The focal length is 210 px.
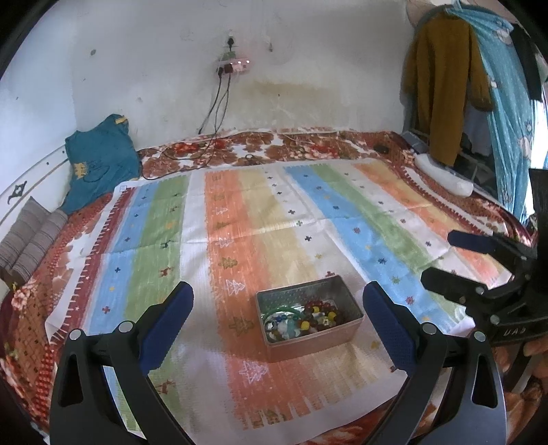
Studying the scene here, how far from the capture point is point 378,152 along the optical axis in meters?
1.043

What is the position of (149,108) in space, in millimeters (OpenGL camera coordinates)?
(-682, 627, -839)

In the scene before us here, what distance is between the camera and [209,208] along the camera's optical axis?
58.2cm

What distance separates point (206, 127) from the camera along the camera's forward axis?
99.4 centimetres

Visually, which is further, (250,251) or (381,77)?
(381,77)

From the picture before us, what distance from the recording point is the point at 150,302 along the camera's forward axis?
325 millimetres

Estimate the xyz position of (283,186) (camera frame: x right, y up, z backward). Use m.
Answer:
(0.020, 0.134, -0.706)

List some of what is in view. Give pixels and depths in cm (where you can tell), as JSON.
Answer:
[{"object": "open metal tin", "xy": [346, 330], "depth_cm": 25.8}, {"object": "jewelry", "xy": [301, 320], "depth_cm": 31.7}, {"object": "teal garment", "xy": [99, 161]}, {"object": "red floral bedspread", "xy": [308, 145], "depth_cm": 101.1}, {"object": "striped cloth", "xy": [267, 219], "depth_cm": 55.3}]

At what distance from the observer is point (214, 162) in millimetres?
861

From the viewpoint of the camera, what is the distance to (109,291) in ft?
1.066

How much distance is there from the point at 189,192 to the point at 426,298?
729 millimetres

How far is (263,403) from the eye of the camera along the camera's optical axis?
8.01 inches

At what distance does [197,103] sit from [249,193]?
67.4 cm

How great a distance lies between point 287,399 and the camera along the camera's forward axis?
0.210m

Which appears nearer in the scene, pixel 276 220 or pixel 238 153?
pixel 276 220

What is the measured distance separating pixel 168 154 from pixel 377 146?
1142 millimetres

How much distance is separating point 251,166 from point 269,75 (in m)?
0.547

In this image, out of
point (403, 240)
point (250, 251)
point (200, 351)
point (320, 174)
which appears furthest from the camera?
point (320, 174)
